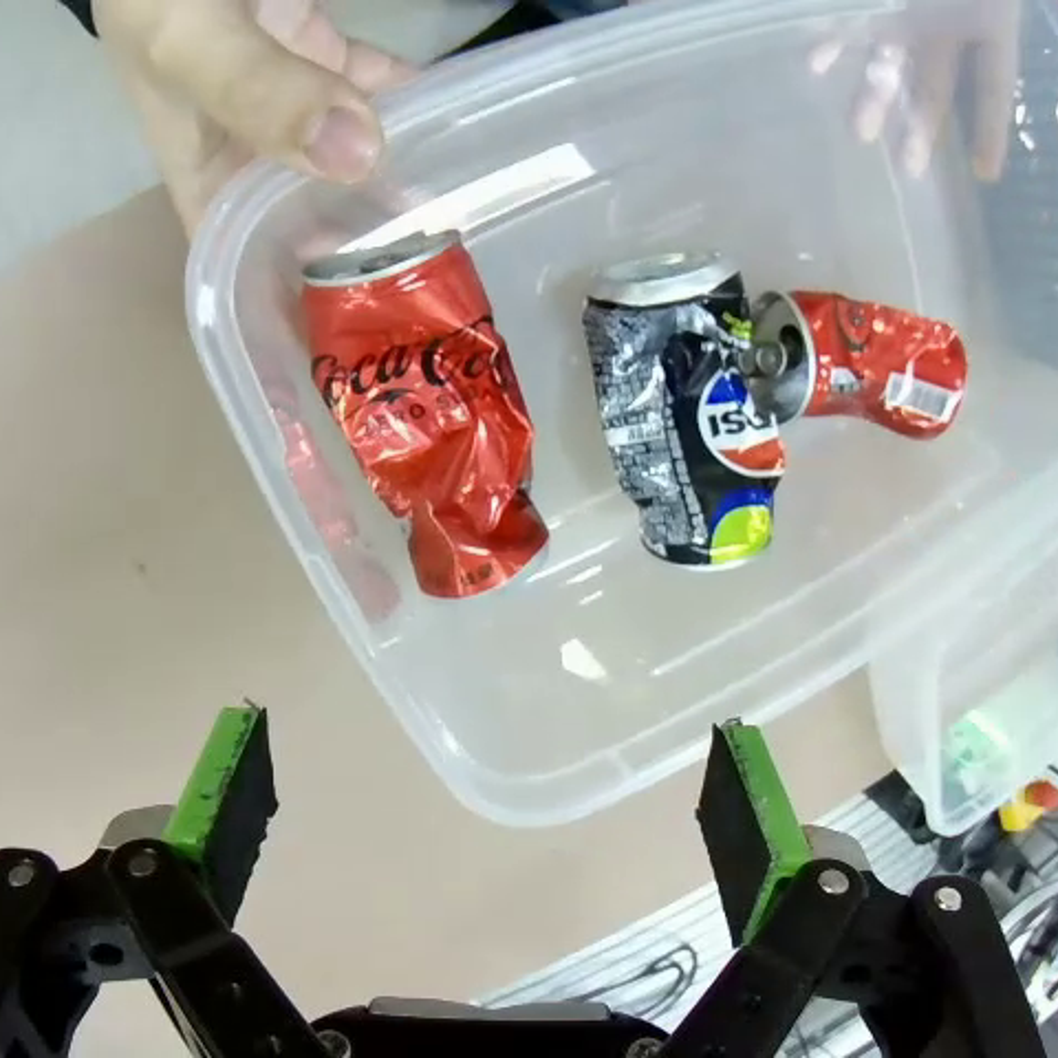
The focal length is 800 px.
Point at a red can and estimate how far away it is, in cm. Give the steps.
Location: (411, 362)
Opposite edges: (366, 251), (495, 584)
Apparent size = √((495 - 366)² + (584 - 251)²) = 357 px
True size ≈ 11.3 cm
Distance = focal length × true size / apparent size = 800 × 11.3 / 357 = 25.3 cm
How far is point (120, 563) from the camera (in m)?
0.407
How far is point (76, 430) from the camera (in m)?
0.381
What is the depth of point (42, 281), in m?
0.354
